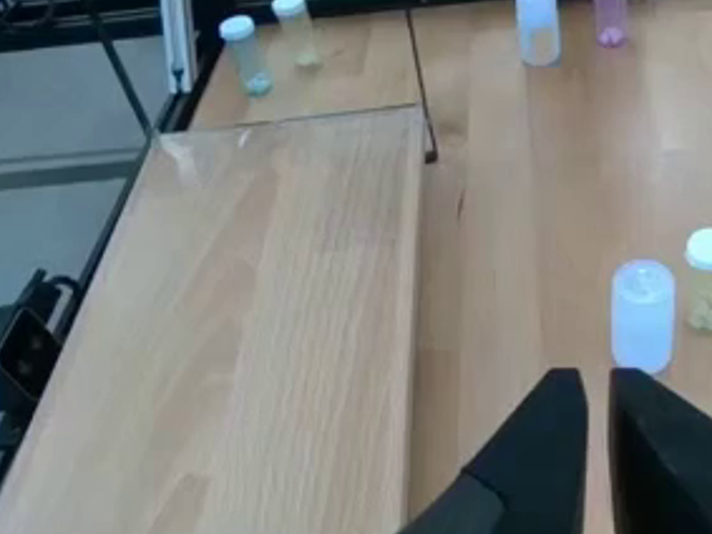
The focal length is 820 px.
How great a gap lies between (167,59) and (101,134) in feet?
5.791

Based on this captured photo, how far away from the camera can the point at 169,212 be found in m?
0.556

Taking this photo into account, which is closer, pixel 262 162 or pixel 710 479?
pixel 710 479

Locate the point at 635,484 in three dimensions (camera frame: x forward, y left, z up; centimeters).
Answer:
(8.5, -3.1, -2.4)

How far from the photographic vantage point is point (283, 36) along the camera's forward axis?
2.616 ft

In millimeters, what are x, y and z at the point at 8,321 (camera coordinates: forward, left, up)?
(500, 191, -31)

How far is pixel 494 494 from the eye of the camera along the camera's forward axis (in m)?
0.070

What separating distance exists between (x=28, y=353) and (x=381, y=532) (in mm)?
250

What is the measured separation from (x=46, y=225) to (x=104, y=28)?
1.440m

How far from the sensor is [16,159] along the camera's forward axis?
2445 mm

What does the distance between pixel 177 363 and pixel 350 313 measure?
0.096 m

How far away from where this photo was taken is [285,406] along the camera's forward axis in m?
0.421

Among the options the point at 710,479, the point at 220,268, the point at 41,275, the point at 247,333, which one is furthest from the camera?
the point at 41,275

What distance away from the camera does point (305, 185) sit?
1.791 ft

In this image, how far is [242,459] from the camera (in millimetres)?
405

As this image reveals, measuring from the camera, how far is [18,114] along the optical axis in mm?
2616

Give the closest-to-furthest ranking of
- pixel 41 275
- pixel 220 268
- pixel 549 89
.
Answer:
pixel 220 268 → pixel 41 275 → pixel 549 89

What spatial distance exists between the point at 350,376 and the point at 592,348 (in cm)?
14.0

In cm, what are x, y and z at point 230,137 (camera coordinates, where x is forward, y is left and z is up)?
(60.4, 8.5, 9.2)

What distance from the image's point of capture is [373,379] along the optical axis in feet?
1.376

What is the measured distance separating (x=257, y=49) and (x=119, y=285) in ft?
0.951

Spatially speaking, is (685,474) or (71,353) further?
(71,353)

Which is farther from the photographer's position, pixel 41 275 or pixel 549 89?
pixel 549 89
